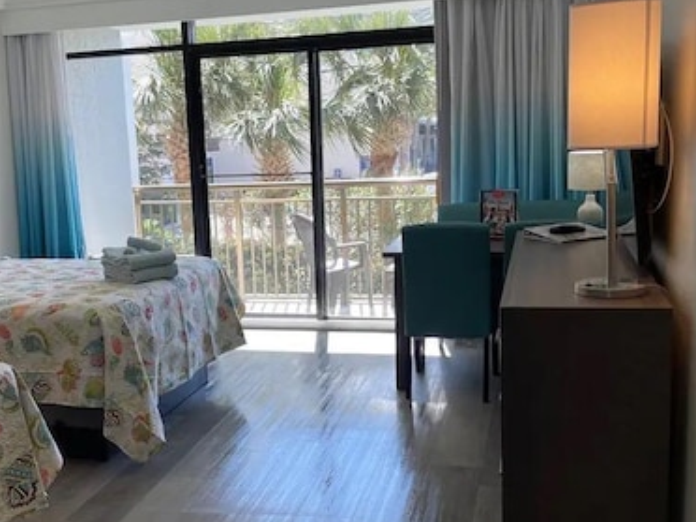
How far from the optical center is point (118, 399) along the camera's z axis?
3619 millimetres

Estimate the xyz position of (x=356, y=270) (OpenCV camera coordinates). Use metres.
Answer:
(0.06, 0.07, 6.27)

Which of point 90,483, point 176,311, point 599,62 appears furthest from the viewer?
point 176,311

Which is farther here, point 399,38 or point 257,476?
point 399,38

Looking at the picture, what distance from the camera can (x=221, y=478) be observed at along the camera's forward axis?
354 centimetres

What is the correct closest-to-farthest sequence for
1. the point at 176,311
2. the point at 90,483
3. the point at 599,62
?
the point at 599,62
the point at 90,483
the point at 176,311

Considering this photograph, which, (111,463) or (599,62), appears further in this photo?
(111,463)

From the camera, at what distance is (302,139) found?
611 cm

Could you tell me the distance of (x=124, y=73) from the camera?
252 inches

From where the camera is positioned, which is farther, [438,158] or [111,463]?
[438,158]

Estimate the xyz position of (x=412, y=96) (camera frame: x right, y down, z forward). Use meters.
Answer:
(0.42, -1.10, 5.86)

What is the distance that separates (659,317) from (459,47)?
355cm

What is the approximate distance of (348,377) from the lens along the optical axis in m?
4.96

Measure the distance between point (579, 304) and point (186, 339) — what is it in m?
2.36

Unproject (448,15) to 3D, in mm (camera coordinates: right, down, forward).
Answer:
(620, -1535, 5529)

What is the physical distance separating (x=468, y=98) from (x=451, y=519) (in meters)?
3.12

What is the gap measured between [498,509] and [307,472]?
81cm

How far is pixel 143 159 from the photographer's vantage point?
21.3ft

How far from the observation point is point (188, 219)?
651 cm

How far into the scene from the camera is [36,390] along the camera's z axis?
3712mm

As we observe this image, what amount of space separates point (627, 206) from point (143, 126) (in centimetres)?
367

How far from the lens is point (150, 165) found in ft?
21.2

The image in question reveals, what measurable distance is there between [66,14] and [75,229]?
1527 mm
